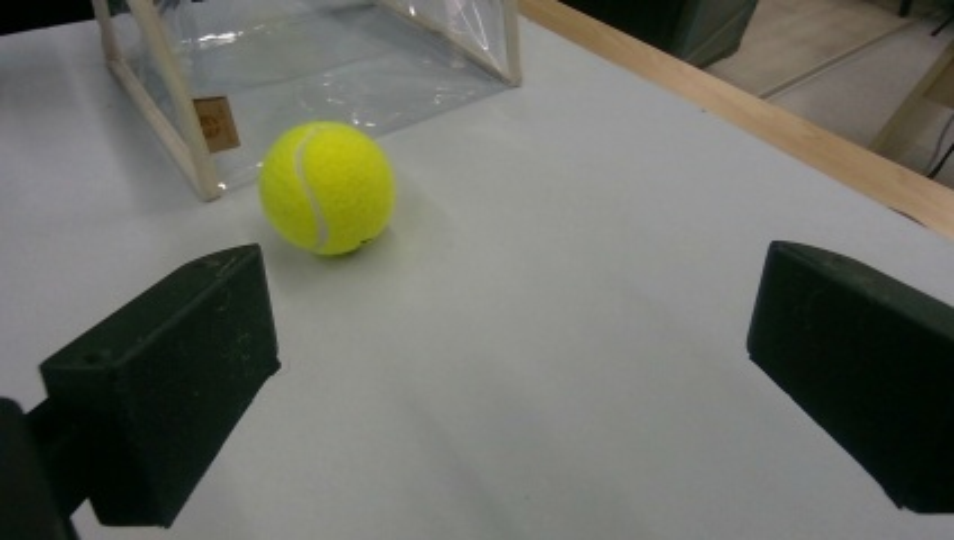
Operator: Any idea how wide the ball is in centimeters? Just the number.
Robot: 6.2
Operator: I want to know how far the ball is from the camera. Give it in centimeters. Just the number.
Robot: 21.8
